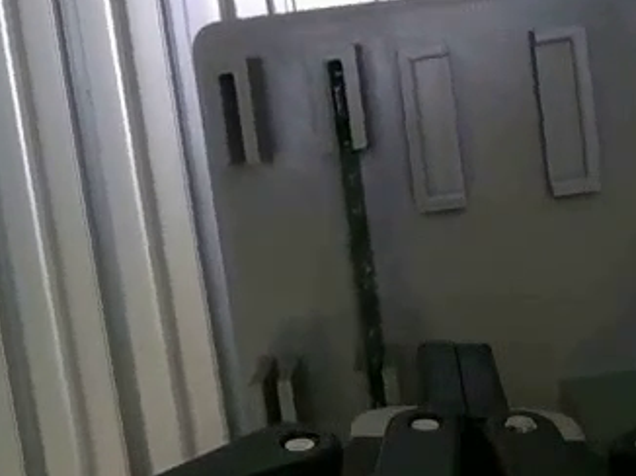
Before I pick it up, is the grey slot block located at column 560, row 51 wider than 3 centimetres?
no
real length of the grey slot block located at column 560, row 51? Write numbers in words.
six centimetres
